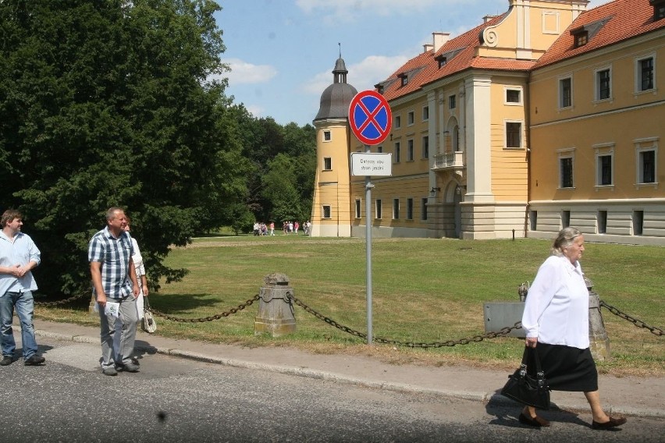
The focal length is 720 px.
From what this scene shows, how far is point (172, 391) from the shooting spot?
25.1 ft

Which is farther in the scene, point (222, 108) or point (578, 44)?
point (578, 44)

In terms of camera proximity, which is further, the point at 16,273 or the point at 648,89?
the point at 648,89

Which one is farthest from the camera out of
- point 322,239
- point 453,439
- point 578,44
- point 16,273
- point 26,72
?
point 322,239

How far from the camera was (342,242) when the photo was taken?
5112 cm

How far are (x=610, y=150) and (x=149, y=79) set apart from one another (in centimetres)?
3087

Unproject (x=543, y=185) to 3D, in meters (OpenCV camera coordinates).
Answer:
(13.83, -2.38, 47.00)

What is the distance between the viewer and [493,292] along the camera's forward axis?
23.3 m

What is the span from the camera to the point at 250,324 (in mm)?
16016

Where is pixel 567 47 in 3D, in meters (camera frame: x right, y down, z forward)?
(15.03, -11.13, 45.97)

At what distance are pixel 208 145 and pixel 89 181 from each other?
363 centimetres

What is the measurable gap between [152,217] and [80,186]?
1926mm

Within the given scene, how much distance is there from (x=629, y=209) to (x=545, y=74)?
1167cm

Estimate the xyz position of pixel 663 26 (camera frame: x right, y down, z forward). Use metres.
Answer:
(16.71, -9.82, 36.19)

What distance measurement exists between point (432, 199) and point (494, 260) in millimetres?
19153

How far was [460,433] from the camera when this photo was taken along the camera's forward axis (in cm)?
621

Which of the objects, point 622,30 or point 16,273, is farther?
point 622,30

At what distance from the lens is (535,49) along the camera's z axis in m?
48.9

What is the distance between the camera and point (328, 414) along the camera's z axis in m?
6.75

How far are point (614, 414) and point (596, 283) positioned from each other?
66.0 feet

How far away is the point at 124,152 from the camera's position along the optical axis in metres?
16.2

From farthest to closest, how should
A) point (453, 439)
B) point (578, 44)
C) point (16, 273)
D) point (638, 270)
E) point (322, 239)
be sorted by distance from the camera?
point (322, 239)
point (578, 44)
point (638, 270)
point (16, 273)
point (453, 439)

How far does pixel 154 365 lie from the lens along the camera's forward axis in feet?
29.9
